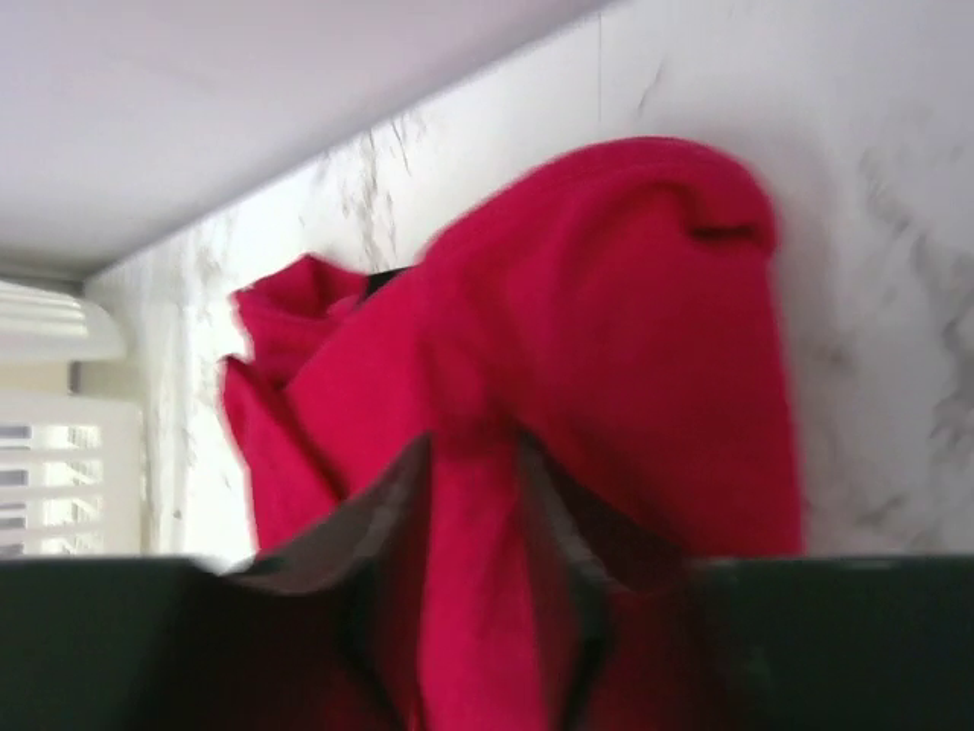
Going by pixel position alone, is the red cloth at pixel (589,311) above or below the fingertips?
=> The red cloth at pixel (589,311) appears above the fingertips in the picture.
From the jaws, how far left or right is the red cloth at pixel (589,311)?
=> 2.5 centimetres right.
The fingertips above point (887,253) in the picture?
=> No.
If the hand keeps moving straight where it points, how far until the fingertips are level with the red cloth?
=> 1.1 centimetres along the approach axis.
